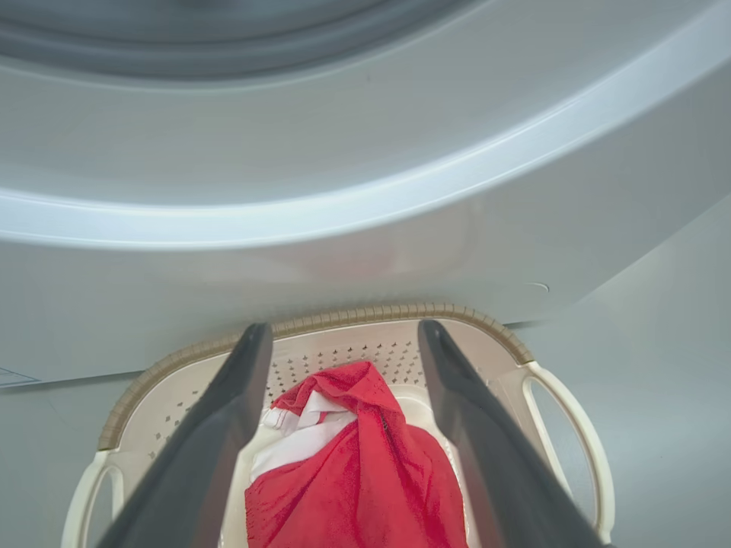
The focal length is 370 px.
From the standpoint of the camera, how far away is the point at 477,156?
12.5 cm

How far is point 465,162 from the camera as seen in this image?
0.124 meters

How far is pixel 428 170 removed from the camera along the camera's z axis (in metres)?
0.126

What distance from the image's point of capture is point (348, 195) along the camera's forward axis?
0.131 meters

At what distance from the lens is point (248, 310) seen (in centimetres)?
18.5
